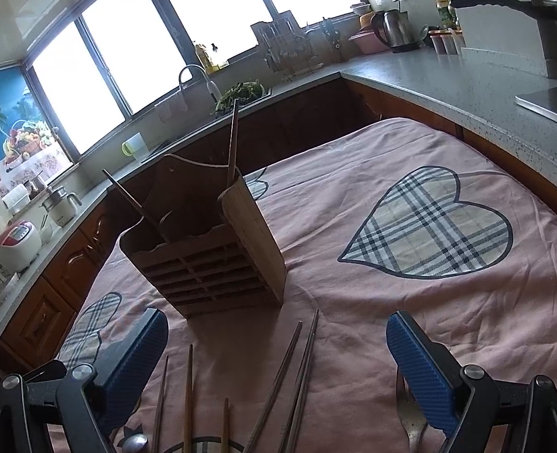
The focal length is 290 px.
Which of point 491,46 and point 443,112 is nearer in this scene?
point 443,112

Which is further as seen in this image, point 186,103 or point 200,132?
point 186,103

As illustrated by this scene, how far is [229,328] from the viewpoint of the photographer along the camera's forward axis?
0.31 m

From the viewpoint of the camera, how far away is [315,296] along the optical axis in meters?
0.29

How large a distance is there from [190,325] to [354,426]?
23.7 centimetres

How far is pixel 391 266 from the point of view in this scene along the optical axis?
0.28 m

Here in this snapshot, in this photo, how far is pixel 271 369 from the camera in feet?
0.80

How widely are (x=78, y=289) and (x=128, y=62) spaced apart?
1.69 meters

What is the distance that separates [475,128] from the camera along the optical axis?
35.4 centimetres

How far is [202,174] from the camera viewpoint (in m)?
0.30

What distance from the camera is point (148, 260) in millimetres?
294

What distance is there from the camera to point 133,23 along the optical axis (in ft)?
5.09

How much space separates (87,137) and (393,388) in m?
2.65

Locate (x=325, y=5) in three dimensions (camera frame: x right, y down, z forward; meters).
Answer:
(0.327, -1.520, 1.536)

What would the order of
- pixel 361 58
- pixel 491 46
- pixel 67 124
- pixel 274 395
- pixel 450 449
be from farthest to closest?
pixel 67 124, pixel 361 58, pixel 491 46, pixel 274 395, pixel 450 449

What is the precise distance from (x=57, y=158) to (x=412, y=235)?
8.531 ft

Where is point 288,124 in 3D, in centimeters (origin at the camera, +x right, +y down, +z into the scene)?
(4.7, -48.8, 132.3)

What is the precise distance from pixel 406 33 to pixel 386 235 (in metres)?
1.28

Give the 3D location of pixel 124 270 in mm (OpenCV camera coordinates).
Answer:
(-327, 93, 548)

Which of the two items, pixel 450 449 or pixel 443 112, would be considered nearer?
pixel 450 449

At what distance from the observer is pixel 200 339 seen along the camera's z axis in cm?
31.1

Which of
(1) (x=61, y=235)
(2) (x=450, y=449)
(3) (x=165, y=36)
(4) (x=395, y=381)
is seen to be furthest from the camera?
(3) (x=165, y=36)

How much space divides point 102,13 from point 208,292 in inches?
96.29
